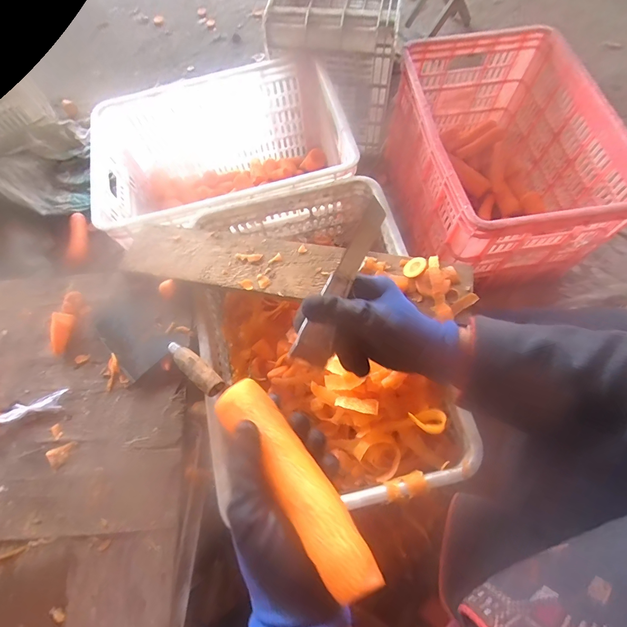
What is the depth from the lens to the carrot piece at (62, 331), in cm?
55.0
